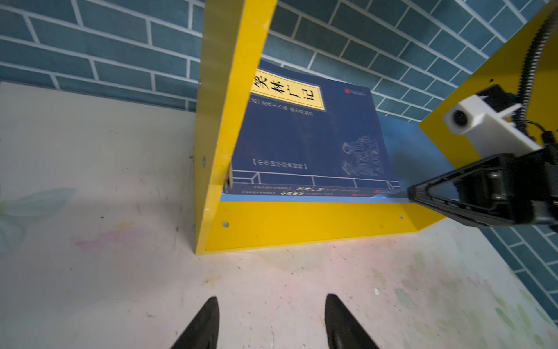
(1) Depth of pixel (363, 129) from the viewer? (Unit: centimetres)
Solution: Roughly 22.1 centimetres from the viewpoint.
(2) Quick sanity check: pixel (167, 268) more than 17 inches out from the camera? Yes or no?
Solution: no
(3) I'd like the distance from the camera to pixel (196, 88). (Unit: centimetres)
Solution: I'd say 42.2 centimetres.
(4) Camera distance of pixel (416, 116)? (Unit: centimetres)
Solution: 67.1 centimetres, roughly.
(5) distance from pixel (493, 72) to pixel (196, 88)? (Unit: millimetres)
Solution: Around 573 millimetres, point to point.
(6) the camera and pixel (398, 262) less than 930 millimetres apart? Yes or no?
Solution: yes
